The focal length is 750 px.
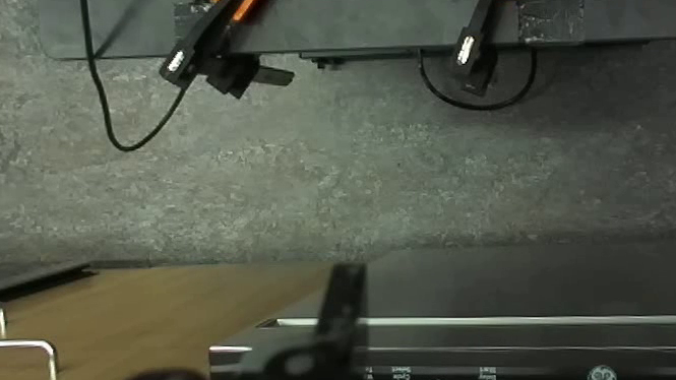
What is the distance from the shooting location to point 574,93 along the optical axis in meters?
1.33

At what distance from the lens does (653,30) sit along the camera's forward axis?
52.7cm

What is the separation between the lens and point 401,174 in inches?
56.80

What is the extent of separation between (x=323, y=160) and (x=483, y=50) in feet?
3.08

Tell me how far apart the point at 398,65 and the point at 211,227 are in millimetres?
511

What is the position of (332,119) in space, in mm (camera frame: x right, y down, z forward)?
(-8, -139, 1480)

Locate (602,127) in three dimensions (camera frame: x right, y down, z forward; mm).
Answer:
(483, -115, 1321)

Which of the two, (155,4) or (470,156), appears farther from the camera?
(470,156)

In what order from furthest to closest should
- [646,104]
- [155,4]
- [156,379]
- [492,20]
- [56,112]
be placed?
1. [56,112]
2. [646,104]
3. [155,4]
4. [492,20]
5. [156,379]

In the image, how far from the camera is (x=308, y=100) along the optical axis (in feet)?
4.90

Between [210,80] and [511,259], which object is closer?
[210,80]

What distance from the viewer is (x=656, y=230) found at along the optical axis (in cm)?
130.1

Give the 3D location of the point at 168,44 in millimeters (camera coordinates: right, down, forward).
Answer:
(-136, -118, 625)

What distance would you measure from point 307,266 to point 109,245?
0.48m

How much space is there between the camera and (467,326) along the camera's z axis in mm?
649

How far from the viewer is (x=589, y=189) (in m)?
1.33

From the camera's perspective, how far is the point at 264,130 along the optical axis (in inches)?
60.08

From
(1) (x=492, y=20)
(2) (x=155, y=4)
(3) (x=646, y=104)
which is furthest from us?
(3) (x=646, y=104)

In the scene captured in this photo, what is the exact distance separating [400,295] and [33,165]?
3.756ft

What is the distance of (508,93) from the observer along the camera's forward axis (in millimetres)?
1371

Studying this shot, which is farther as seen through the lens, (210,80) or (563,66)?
(563,66)

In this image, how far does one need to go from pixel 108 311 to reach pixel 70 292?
0.811ft

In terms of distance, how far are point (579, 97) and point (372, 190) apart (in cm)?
43.2
